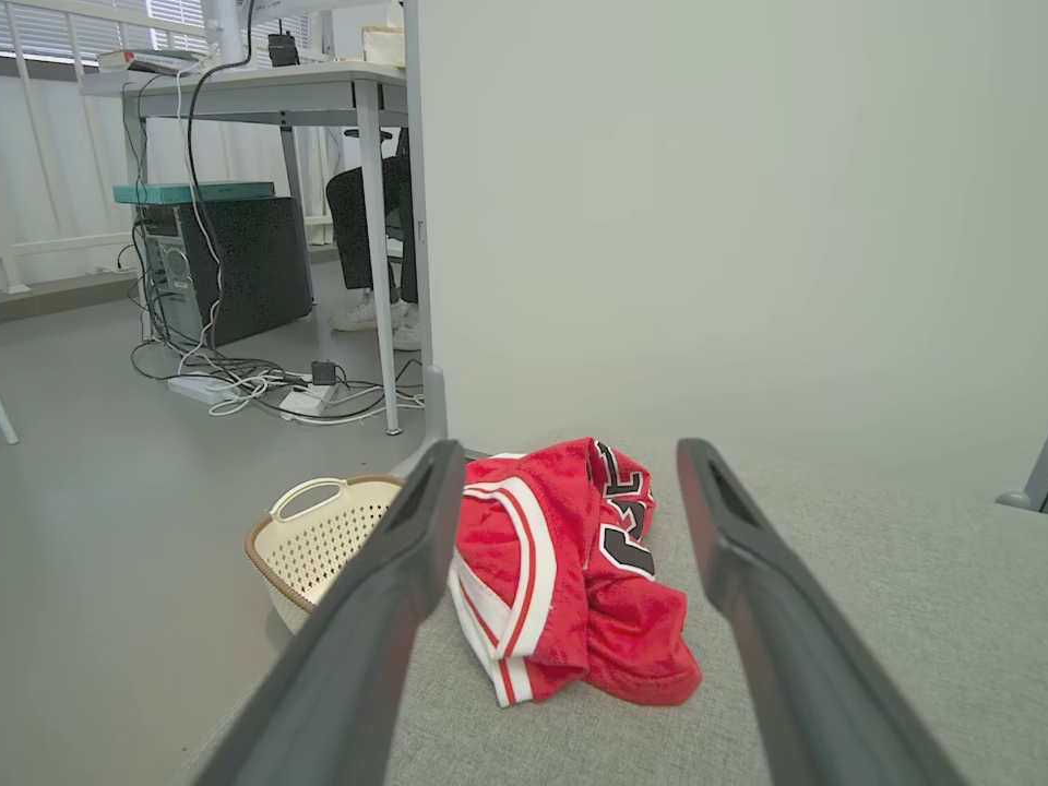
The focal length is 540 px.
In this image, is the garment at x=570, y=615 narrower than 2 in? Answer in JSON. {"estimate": false}
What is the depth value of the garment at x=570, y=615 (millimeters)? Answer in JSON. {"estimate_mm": 259}
